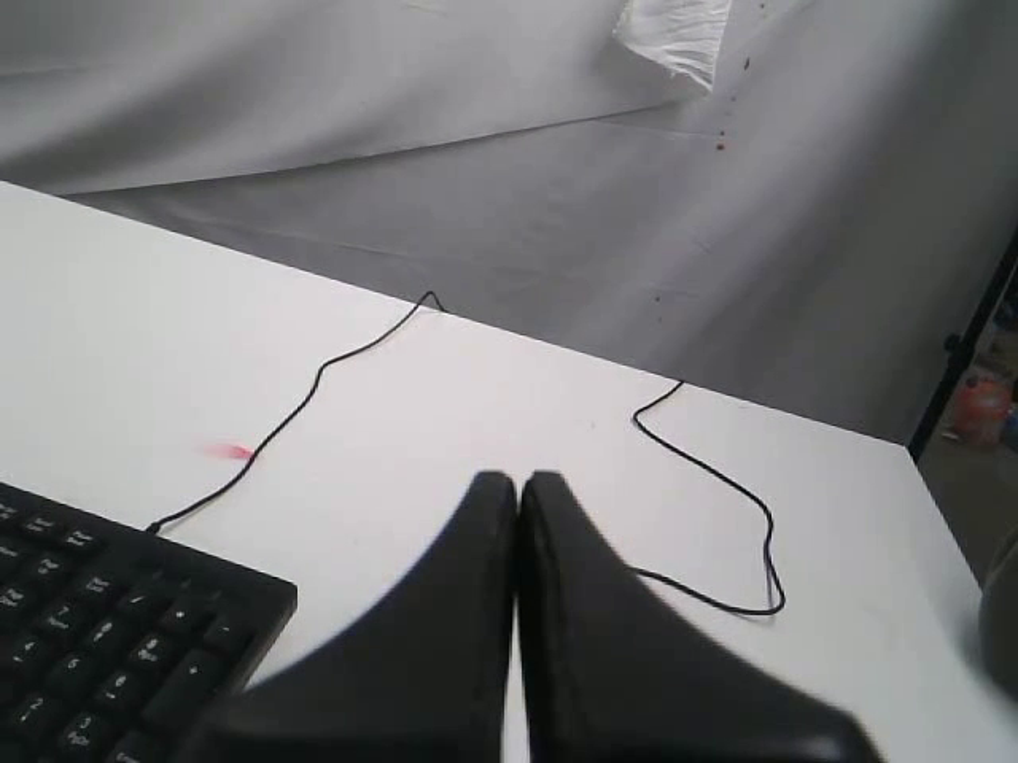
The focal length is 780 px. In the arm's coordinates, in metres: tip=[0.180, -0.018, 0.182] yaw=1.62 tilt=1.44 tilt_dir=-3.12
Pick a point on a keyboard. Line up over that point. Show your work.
Keyboard: at (113, 638)
Going straight down, the gripper lands: below the picture
Error right in the picture ≈ -0.113 m
Error up in the picture ≈ 0.127 m
Picture right, in the arm's axes = (cos(yaw), sin(yaw)) = (cos(1.62), sin(1.62)) = (-0.049, 0.999)
Picture up, in the arm's axes = (-sin(yaw), cos(yaw)) = (-0.999, -0.049)
Move = error right × picture right + error up × picture up = -0.113 × (-0.049, 0.999) + 0.127 × (-0.999, -0.049) = (-0.121, -0.119) m
New position = tip + move = (0.180, -0.018) + (-0.121, -0.119) = (0.059, -0.137) m
Distance to move = √((-0.121)² + (-0.119)²) = 0.170 m
Already lined up (within 0.02 m)? 0.170 ≥ 0.02, so no
